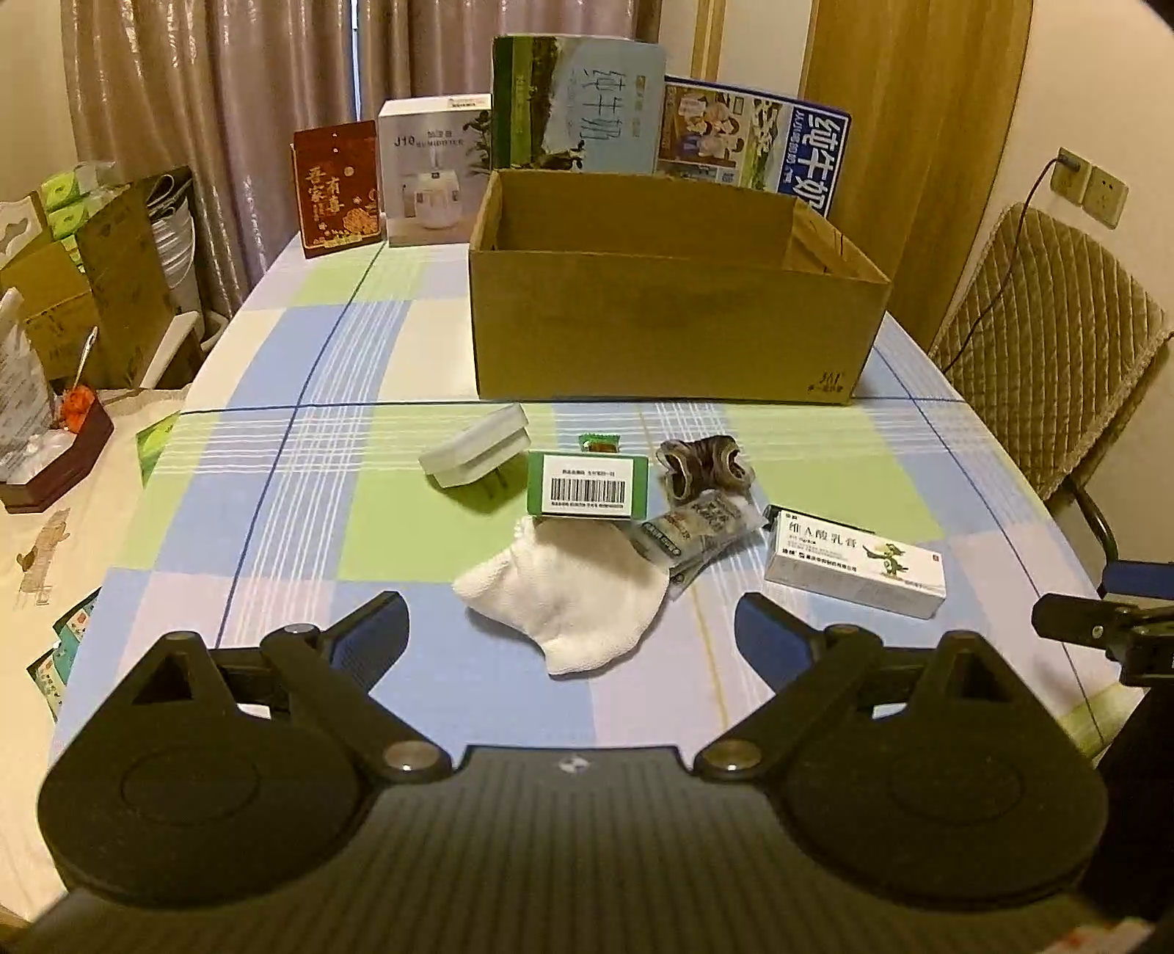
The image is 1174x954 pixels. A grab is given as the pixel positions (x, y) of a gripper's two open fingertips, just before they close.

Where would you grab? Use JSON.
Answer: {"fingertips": [[428, 481], [537, 442]]}

